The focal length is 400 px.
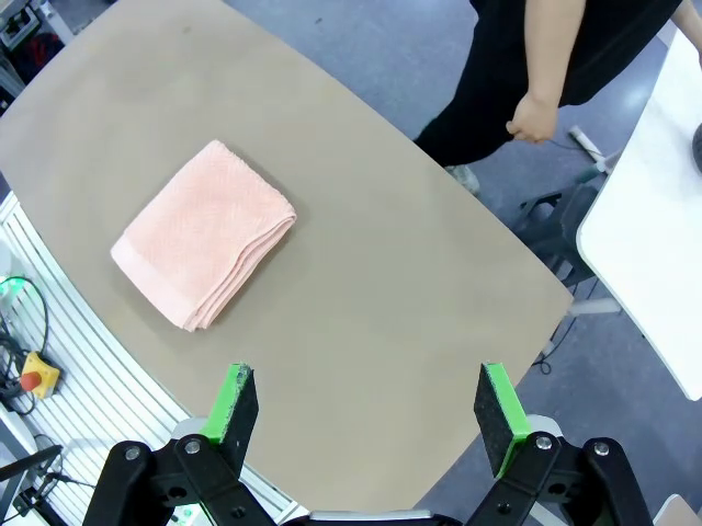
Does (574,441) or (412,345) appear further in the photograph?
(574,441)

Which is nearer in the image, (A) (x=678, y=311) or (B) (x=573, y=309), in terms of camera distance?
(A) (x=678, y=311)

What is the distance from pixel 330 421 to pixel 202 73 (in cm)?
67.7

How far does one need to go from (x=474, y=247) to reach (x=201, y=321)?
46.9 centimetres

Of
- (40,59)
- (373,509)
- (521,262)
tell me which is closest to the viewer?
(373,509)

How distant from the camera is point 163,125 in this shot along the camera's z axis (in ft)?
2.128

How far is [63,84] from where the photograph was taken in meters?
0.639

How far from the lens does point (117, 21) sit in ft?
2.199

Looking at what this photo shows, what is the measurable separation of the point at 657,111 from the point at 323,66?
54.77 inches

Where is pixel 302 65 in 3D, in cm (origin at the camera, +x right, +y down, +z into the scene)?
(-9.6, -39.3, 69.1)

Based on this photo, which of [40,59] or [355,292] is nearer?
[355,292]

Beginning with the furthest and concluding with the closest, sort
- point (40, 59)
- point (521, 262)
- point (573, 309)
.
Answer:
point (40, 59) → point (573, 309) → point (521, 262)

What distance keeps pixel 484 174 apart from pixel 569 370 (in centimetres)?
100.7

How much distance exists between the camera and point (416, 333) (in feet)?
2.111

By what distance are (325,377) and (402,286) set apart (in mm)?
194

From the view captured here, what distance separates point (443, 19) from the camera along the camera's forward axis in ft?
5.800

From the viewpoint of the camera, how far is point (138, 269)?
1.819 ft

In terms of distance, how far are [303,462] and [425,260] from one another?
1.295 ft

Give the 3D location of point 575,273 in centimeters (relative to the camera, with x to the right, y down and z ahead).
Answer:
(84.8, 1.3, 135.3)

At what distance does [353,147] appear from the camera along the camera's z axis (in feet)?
2.220

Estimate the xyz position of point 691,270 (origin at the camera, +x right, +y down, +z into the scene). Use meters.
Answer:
(0.843, 0.001, 0.730)

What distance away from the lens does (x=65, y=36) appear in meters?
1.250

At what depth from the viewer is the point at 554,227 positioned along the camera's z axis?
4.125ft
